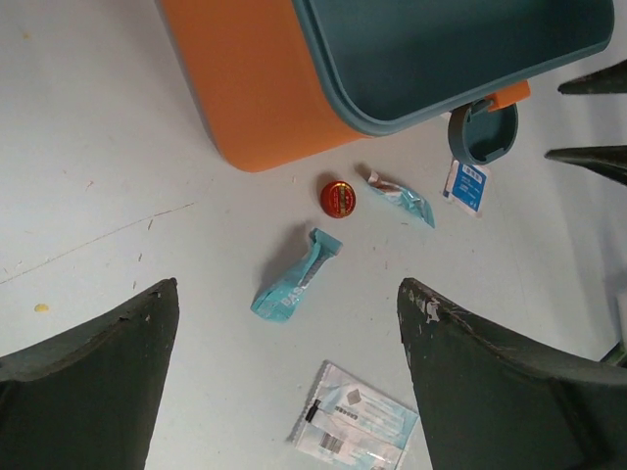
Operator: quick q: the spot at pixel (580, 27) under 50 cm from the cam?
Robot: yes
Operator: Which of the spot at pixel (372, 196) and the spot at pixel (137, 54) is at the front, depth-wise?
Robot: the spot at pixel (137, 54)
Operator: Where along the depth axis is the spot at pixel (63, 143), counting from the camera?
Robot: 21.3 cm
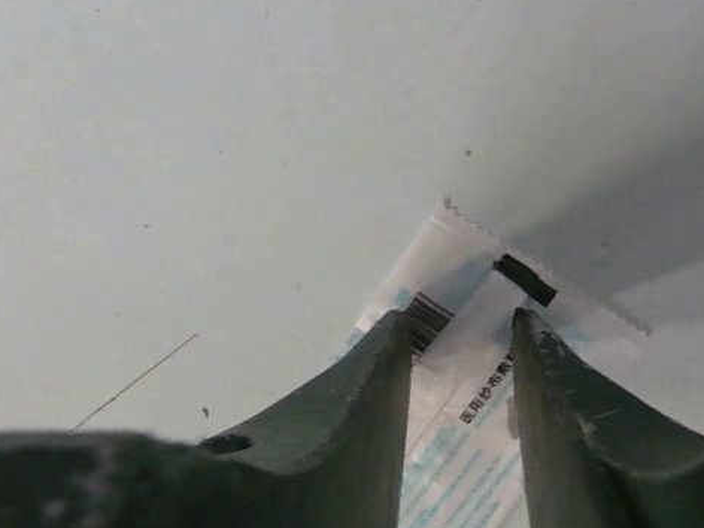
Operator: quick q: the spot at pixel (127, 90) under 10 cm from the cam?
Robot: no
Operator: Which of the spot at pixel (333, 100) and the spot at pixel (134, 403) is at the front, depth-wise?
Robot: the spot at pixel (333, 100)
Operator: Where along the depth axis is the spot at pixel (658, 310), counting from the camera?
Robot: 14.1 cm
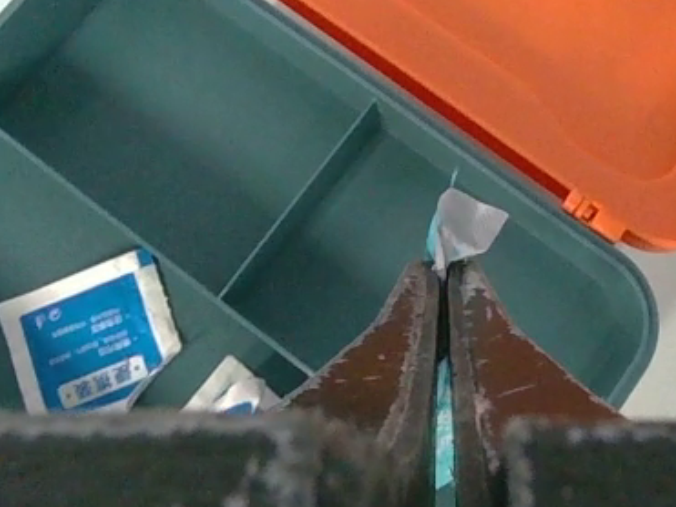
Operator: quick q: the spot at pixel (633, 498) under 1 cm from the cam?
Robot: no
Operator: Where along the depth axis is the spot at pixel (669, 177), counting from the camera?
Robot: 24.2 cm
